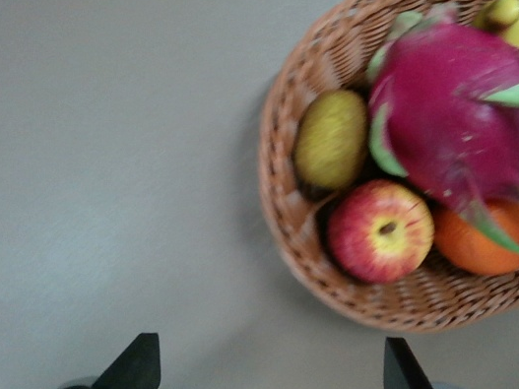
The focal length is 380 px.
**If you trim the photo inward from its left edge, which gets cut off first, the yellow banana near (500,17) or the apple?
(A) the apple
(B) the yellow banana**
A

**Which side of the yellow banana is the apple not on, left or right?
(A) left
(B) right**
B

**Using the usual image convention with the origin at the top-left corner, which has a greater row index: the apple or the yellow banana?
(A) the apple
(B) the yellow banana**
A

